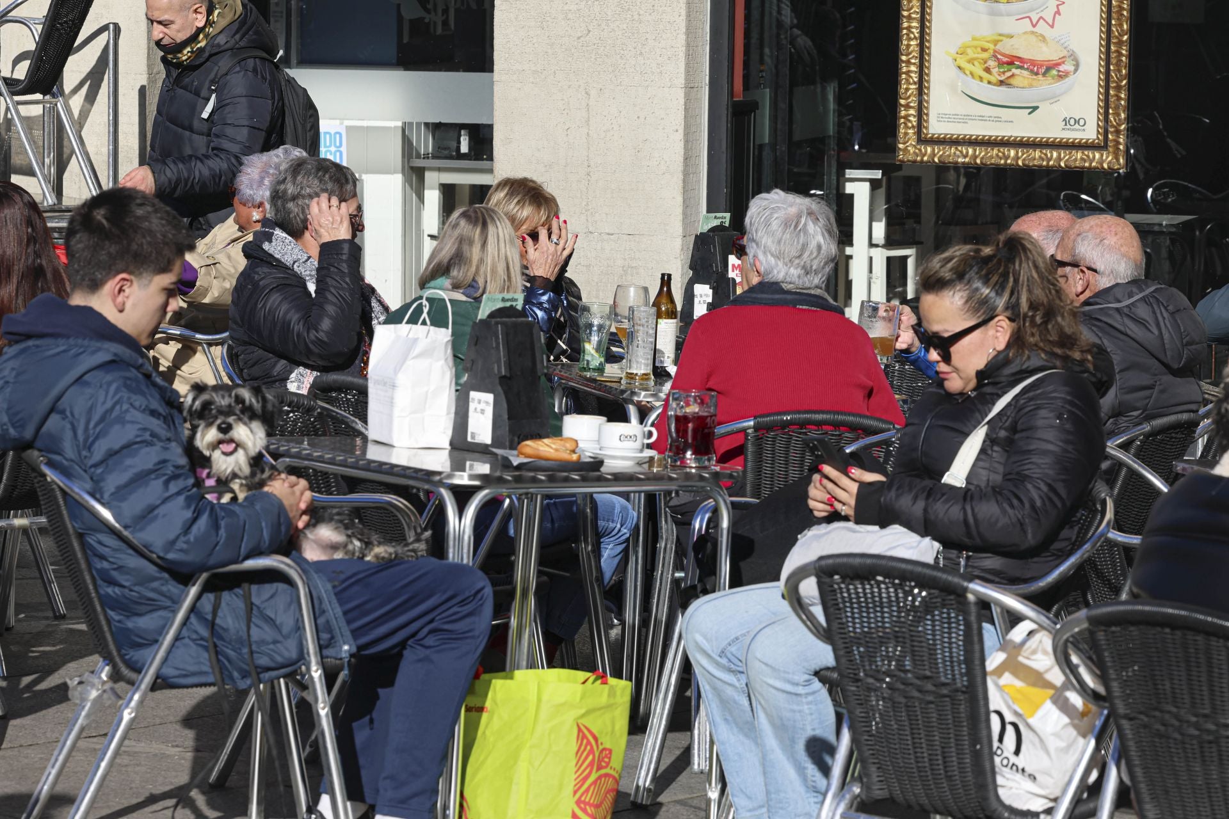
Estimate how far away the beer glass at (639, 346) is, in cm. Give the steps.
Endpoints: (641, 306), (637, 387)
Actual span ≈ 30.7 cm
Span in the image = √((641 - 637)² + (387 - 306)²) = 81 px
Focal length ≈ 3070 px
Distance from the camera = focal length · actual span / span in the image = 3070 · 30.7 / 81 = 1163.6 cm
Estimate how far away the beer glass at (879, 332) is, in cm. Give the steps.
Endpoints: (887, 303), (881, 363)
Actual span ≈ 24.3 cm
Span in the image = √((887 - 881)² + (363 - 303)²) = 60 px
Distance from the camera = focal length · actual span / span in the image = 3070 · 24.3 / 60 = 1243.3 cm
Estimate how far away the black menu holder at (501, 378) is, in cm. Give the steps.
Endpoints: (500, 307), (500, 448)
Actual span ≈ 35.7 cm
Span in the image = 448 - 307 = 141 px
Distance from the camera = focal length · actual span / span in the image = 3070 · 35.7 / 141 = 777.3 cm
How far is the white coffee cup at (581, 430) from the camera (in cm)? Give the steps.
Endpoints: (562, 420), (606, 420)
Actual span ≈ 11.6 cm
Span in the image = 606 - 562 = 44 px
Distance from the camera = focal length · actual span / span in the image = 3070 · 11.6 / 44 = 809.4 cm
